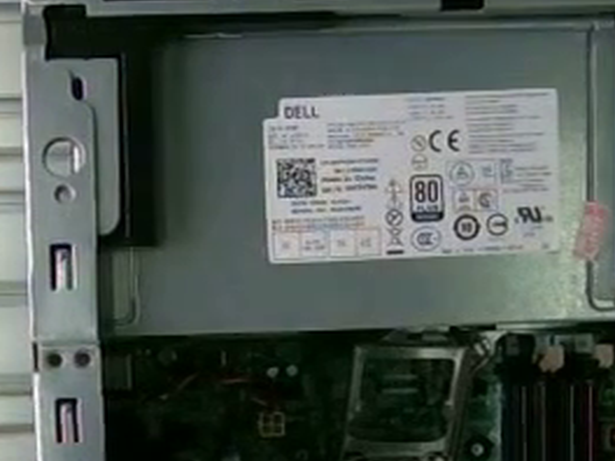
Which has more distance from the camera: pixel column 40, row 303 or pixel column 543, row 243? Pixel column 543, row 243 is farther.
Where in the image can you see the grey power supply? Answer 'missing' if you can't see it. column 380, row 175
the depth at pixel column 606, row 220 (m)? Estimated at 0.260 m.
